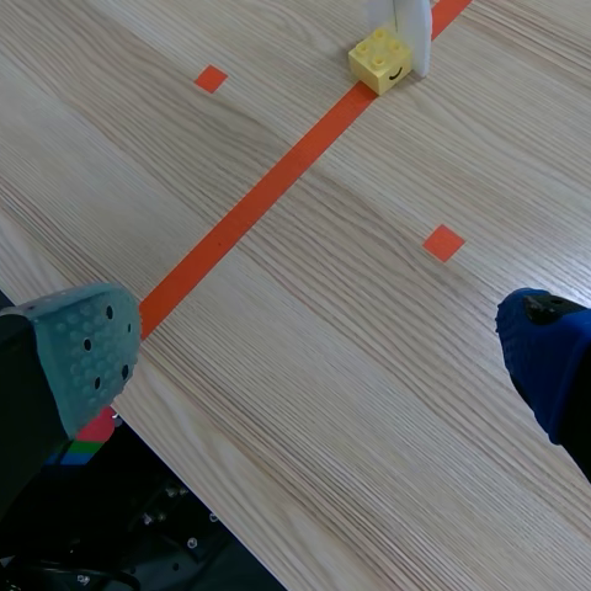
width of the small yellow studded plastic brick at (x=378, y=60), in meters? 0.037 m
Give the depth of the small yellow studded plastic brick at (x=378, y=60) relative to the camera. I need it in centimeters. 33.5 cm
